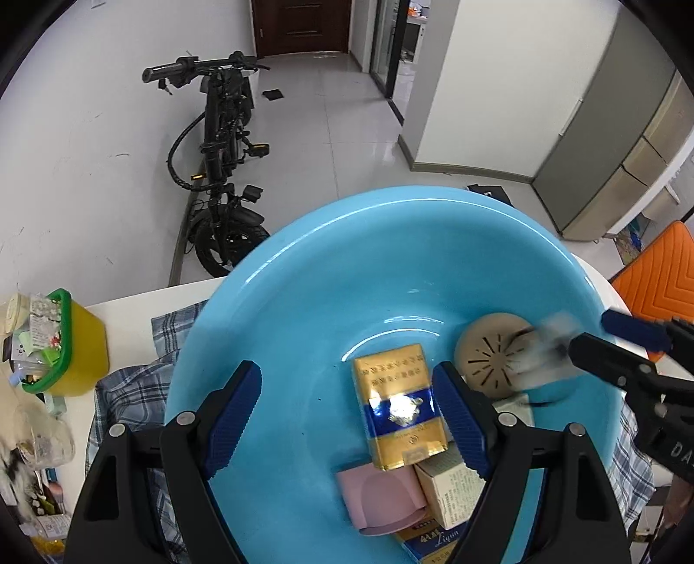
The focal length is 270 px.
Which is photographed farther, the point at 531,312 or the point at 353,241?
the point at 531,312

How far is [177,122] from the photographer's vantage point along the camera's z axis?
3.061ft

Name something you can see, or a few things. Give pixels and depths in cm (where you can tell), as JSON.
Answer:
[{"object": "blue-and-white plaid shirt", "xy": [125, 390]}, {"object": "gold-and-navy box", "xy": [397, 404], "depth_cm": 17.1}, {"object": "pink case", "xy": [377, 498], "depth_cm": 16.1}, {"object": "sky-blue basin", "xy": [303, 269], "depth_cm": 13.1}, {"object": "tan disc", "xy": [486, 356], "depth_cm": 19.6}]

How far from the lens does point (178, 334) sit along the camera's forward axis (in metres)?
0.238

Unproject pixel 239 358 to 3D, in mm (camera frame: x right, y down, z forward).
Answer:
(-53, 33, 123)

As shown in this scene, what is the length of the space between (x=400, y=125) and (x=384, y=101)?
17.02 inches

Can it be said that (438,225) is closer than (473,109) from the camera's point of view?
Yes

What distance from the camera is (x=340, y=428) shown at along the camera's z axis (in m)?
0.197

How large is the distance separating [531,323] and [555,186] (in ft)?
5.828

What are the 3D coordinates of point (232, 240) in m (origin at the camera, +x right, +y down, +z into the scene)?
(-0.409, -0.189, 0.879)

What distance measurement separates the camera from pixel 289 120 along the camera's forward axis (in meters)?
1.595

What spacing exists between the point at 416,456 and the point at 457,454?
3.5 cm

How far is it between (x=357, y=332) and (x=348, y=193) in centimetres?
122.2

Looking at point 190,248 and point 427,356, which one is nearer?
point 427,356

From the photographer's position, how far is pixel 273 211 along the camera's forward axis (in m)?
1.228

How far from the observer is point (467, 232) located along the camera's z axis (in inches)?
5.89

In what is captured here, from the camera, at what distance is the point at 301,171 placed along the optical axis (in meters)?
1.359

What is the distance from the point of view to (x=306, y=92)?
1813mm
